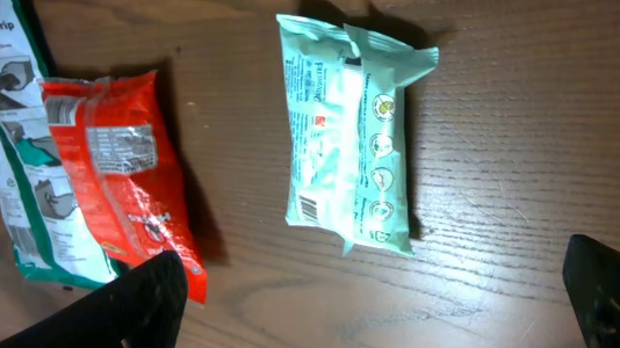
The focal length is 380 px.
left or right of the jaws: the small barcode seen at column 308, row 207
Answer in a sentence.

Relative to the gripper, the small barcode seen at column 308, row 207 is on the left.

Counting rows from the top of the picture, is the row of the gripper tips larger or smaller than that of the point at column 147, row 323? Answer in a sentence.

The row number is smaller for the gripper tips.

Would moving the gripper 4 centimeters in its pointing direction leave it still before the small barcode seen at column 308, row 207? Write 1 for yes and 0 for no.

1

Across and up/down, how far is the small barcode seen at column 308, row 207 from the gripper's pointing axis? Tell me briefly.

Go 3.3 centimeters left and 5.5 centimeters down.

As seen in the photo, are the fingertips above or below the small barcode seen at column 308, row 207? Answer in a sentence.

In the photo, the fingertips are below the small barcode seen at column 308, row 207.

